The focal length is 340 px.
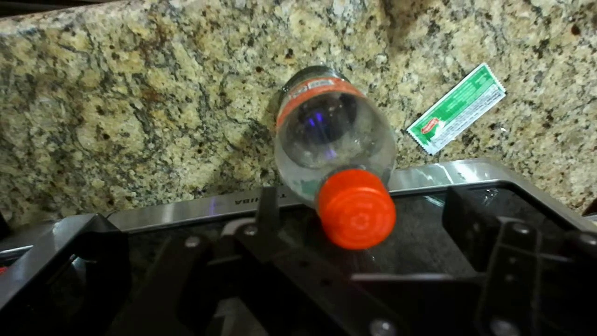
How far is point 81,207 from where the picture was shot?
0.375m

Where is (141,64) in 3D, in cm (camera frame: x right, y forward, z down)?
(-14.9, 32.0, -9.8)

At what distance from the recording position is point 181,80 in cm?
32.7

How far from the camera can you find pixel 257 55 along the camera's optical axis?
0.321 m

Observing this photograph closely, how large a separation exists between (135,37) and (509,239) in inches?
12.91

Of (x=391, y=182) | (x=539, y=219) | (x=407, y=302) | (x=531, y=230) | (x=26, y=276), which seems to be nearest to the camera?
(x=407, y=302)

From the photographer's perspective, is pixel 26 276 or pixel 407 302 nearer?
pixel 407 302

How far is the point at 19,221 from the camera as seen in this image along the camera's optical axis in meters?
0.379

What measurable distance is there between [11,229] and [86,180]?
4.41 inches

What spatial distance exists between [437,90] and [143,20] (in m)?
0.284

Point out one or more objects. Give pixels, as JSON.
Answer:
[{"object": "red cap", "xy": [356, 210]}]

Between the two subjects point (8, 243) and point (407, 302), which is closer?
point (407, 302)

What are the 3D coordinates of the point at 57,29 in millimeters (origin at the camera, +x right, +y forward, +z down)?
(-217, 305, -125)

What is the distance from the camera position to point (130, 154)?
354 mm

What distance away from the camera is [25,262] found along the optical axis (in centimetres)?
21.3

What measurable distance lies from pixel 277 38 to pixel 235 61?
0.044 meters

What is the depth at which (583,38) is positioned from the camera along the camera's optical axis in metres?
0.327

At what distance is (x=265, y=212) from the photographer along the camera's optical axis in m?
0.135
